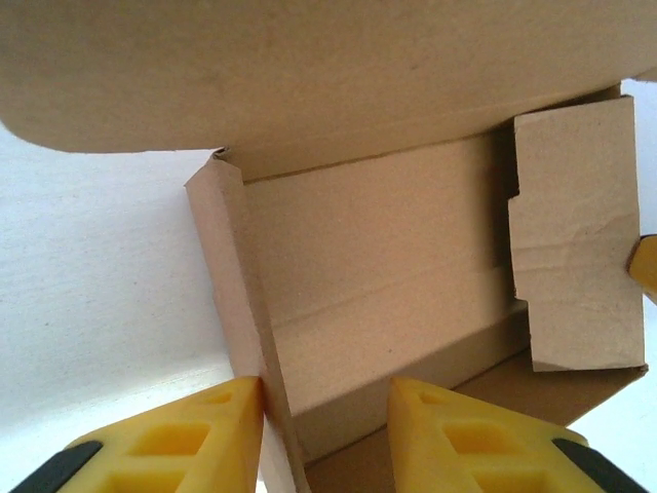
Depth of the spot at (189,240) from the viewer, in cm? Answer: 11.7 centimeters
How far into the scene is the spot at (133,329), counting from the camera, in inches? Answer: 4.4 inches
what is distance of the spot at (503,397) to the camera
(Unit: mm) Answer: 154 millimeters
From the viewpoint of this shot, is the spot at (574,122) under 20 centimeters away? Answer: yes
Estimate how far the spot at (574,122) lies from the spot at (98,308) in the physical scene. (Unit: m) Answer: 0.155 meters
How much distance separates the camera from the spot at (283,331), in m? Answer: 0.125 meters
